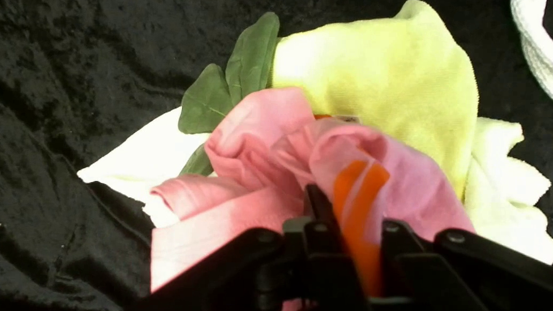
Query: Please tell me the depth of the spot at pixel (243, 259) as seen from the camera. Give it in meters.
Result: 0.11 m
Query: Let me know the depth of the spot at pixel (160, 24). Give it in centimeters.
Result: 35 cm
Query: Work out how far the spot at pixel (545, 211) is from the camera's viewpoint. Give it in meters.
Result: 0.36 m
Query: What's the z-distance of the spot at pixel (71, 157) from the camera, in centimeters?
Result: 39 cm
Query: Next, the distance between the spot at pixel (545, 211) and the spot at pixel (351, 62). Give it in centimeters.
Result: 23 cm
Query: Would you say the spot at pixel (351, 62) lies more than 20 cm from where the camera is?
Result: yes
